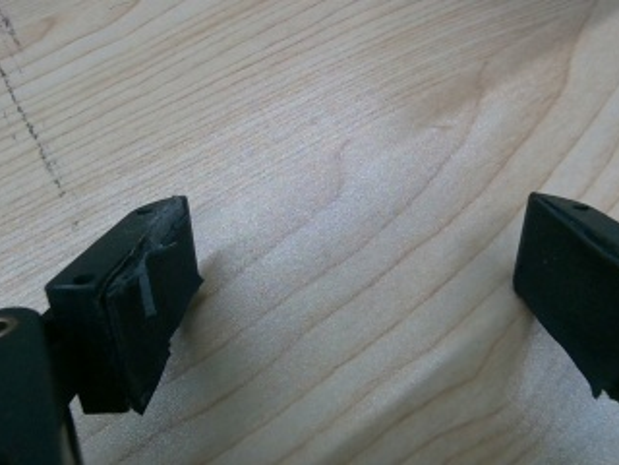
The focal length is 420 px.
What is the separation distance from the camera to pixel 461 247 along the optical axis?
110 millimetres

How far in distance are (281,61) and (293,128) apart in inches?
1.10

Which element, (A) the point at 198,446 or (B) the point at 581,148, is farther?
(B) the point at 581,148

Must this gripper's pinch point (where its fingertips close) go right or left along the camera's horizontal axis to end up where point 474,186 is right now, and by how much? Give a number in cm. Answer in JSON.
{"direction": "right", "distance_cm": 3.7}

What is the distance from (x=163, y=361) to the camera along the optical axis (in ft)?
0.256

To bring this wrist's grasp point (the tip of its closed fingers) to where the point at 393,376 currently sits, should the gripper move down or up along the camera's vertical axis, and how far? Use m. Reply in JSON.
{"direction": "down", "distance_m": 0.038}

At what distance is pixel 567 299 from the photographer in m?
0.074

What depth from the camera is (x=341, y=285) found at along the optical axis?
10.6cm

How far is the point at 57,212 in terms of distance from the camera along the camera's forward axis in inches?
4.59

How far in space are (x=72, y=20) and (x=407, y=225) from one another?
13.4cm

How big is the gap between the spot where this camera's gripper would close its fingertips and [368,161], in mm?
23

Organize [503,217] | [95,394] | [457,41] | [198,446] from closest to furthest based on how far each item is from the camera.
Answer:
[95,394], [198,446], [503,217], [457,41]

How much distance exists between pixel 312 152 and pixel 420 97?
4.0 centimetres

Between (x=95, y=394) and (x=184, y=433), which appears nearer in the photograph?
(x=95, y=394)

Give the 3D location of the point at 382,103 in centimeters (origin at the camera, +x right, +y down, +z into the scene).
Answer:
(2.3, -4.0, 13.0)

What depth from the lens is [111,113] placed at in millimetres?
131

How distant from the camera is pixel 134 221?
0.263 feet

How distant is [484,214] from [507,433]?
0.055 meters

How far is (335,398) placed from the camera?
9.5cm

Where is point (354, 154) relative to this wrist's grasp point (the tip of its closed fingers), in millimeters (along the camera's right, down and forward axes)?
(4, -18, 15)

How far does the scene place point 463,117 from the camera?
0.418 ft

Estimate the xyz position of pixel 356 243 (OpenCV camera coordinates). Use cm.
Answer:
(1.3, 0.3, 11.1)

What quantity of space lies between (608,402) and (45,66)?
0.186m

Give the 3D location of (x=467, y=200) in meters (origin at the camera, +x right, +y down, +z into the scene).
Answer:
(0.044, -0.009, 0.116)

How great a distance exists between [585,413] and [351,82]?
0.362ft

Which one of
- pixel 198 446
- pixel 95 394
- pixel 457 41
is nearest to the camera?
pixel 95 394

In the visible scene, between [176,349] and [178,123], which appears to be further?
[178,123]
